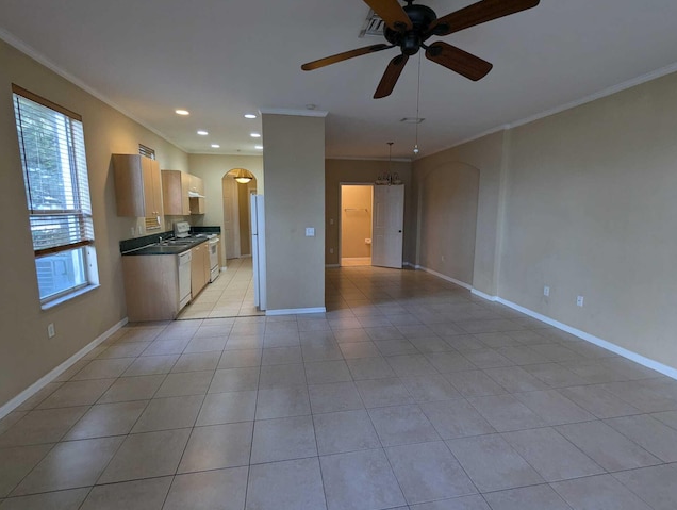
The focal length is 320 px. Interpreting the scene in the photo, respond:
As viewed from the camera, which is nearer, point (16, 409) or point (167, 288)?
point (16, 409)

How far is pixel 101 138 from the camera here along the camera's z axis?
357 cm

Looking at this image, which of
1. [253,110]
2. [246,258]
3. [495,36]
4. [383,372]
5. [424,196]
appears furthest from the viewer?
[246,258]

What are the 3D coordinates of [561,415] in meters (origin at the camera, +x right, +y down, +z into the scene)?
(1.60, 1.15, 2.29)

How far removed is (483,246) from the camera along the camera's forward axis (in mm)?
5315

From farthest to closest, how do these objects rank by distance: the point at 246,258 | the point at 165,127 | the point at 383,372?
the point at 246,258
the point at 165,127
the point at 383,372

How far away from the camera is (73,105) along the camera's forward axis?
10.2 ft

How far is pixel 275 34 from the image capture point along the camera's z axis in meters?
2.30

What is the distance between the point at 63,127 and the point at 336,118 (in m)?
2.97

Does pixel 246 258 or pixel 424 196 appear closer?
pixel 424 196

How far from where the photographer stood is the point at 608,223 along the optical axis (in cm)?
332

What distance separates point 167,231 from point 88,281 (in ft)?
8.09

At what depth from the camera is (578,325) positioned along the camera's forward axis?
370 cm

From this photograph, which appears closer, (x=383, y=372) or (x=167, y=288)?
(x=383, y=372)

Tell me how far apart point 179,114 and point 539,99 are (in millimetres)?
4390

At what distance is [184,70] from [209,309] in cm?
305

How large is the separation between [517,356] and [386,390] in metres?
1.53

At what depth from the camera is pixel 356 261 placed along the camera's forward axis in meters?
8.89

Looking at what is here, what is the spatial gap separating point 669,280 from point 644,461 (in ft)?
5.82

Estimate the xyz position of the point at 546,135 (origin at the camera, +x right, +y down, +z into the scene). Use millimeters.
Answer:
(2628, -1504, 4040)

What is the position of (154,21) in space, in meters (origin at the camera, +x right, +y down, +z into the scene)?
(-1.22, -1.55, 2.14)

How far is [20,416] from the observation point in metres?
2.25

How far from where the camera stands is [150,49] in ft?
8.26
